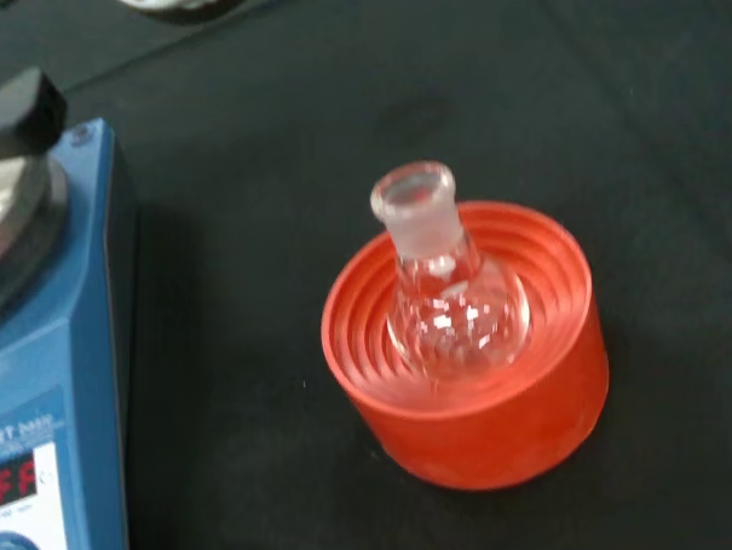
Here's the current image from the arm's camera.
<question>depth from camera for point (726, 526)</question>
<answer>230 mm</answer>
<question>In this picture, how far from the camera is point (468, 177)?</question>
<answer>359 mm</answer>
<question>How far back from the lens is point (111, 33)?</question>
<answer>576 mm</answer>
